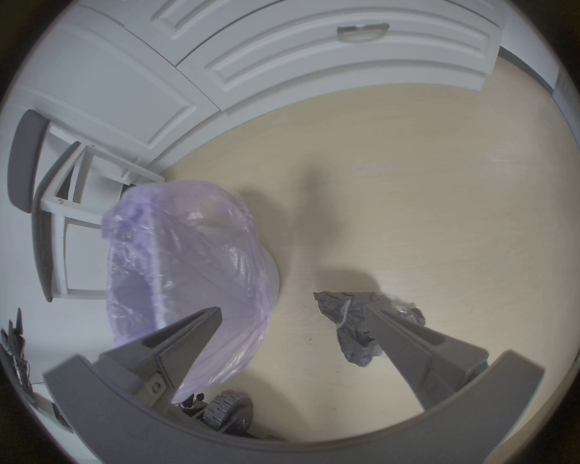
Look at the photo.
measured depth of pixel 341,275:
26.6 cm.
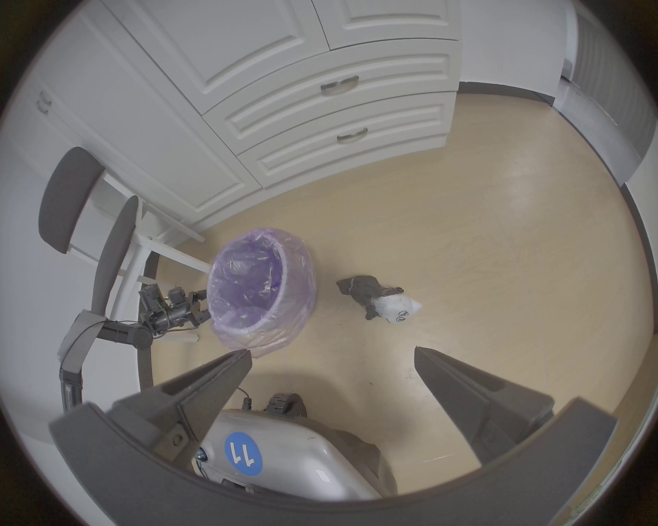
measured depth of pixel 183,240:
88.5 cm.
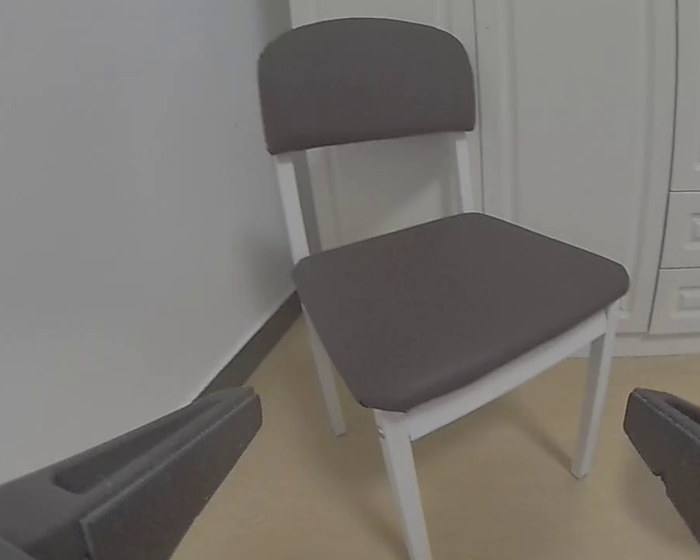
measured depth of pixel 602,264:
48.2 cm.
